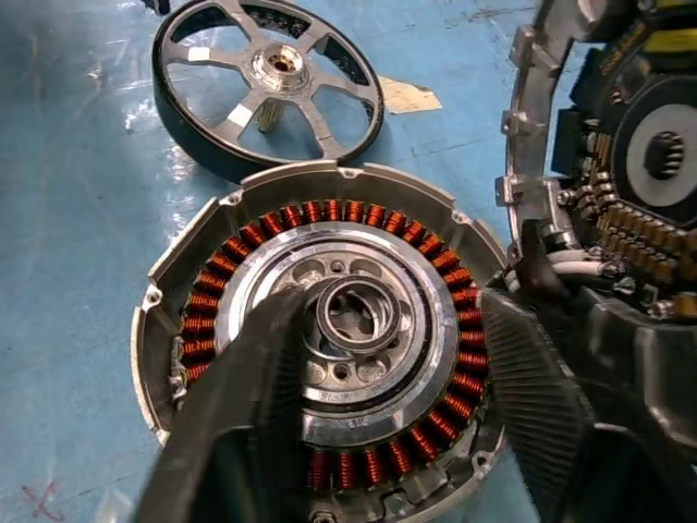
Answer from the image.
Operator: How far off is the spot at (496,366) from whoever took this picture (inches)? Roughly is fine.
Robot: roughly 3 inches
Operator: In three-dimensional space, how far apart are the spot at (496,366) and the spot at (255,52) (inches)? Roughly is fine.
Robot: roughly 5 inches
Operator: the spot at (255,52) further than 10 inches from cam
Answer yes or no.
Robot: no
Operator: So how far away from us is the spot at (475,364) in this picture (inches)? Roughly is fine.
Robot: roughly 4 inches
Operator: distance the spot at (475,364) and the spot at (133,458)
Give it in inches. Roughly is fine.
Robot: roughly 4 inches
Operator: Give the 3D distance separating the spot at (203,320) and the spot at (462,191). Give it in inches. Roughly is fine.
Robot: roughly 4 inches
